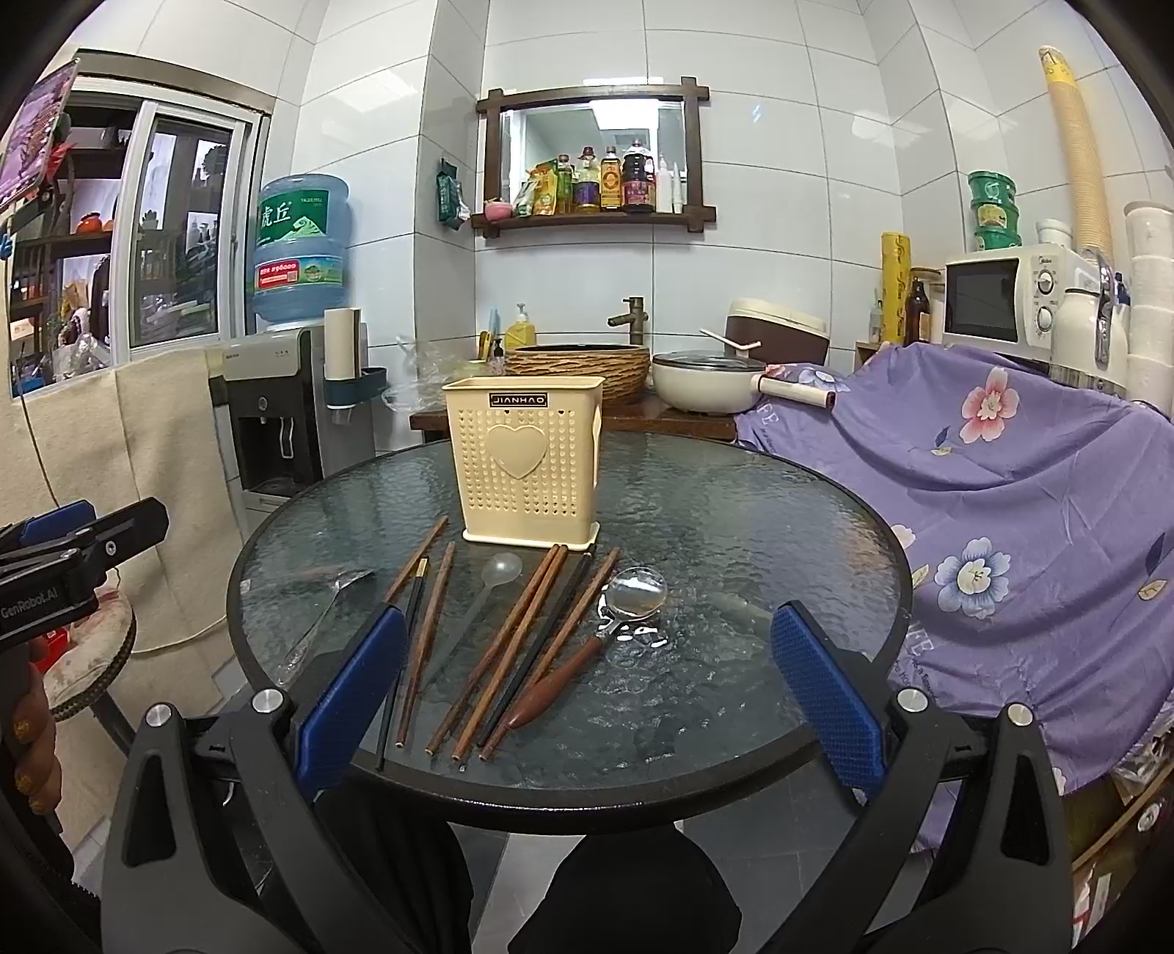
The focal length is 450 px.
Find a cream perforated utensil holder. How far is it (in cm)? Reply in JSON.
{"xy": [523, 435], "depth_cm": 40.0}
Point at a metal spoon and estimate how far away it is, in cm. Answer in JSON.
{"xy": [295, 657], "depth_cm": 25.3}
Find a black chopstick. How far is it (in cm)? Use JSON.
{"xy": [577, 577], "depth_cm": 37.8}
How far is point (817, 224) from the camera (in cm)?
116.7
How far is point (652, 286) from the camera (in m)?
1.329
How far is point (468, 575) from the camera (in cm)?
38.2
